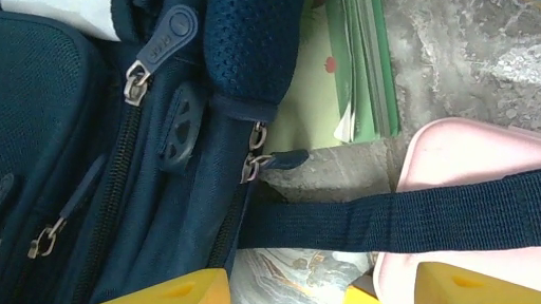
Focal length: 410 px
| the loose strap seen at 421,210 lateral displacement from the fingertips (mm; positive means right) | 39 |
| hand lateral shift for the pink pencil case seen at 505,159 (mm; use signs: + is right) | 66 |
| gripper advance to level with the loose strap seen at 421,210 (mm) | 61 |
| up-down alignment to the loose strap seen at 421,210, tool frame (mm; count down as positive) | 26 |
